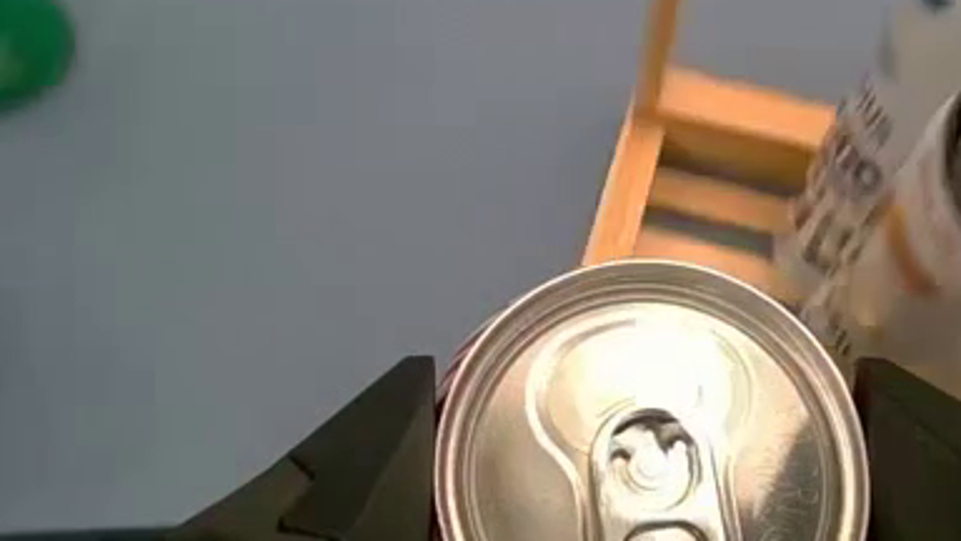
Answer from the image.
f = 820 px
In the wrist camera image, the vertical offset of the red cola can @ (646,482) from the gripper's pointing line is 3 millimeters down.
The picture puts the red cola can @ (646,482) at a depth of 97 millimeters.
